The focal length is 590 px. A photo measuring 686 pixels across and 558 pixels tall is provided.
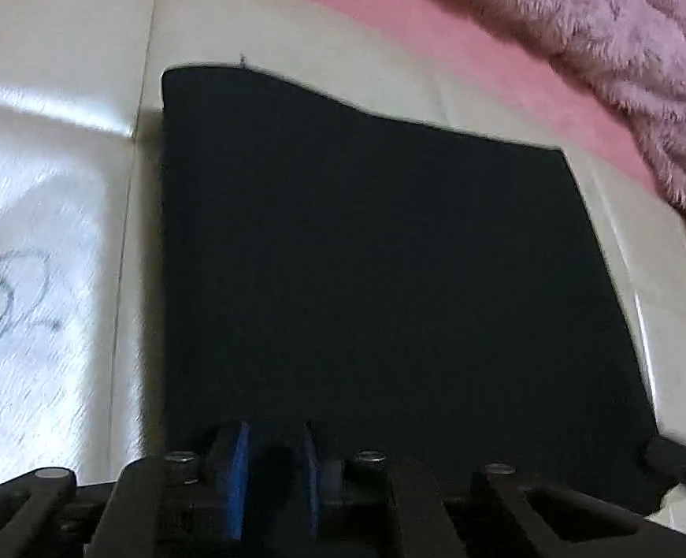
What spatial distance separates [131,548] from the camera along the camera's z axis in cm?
6.7

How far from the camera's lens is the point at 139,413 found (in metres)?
0.191

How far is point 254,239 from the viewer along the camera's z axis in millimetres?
214

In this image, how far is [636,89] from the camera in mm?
560

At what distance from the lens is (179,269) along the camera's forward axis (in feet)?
0.650

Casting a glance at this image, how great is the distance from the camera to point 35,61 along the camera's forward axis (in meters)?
0.220

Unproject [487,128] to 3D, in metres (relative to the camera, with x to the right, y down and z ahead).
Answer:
(0.106, -0.108, 0.408)

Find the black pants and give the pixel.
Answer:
[380, 271]

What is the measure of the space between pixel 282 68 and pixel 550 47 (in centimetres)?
33.7

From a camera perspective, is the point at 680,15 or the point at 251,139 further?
the point at 680,15

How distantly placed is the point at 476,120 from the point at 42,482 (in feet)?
1.248

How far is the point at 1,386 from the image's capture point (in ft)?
0.543

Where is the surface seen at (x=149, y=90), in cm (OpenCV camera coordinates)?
(-8.7, -8.8, 25.0)

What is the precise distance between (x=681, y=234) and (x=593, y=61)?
8.75 inches

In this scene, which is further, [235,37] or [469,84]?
[469,84]

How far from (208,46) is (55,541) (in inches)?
10.39

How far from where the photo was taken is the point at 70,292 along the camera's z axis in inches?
7.61

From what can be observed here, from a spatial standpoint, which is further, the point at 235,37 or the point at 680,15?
the point at 680,15
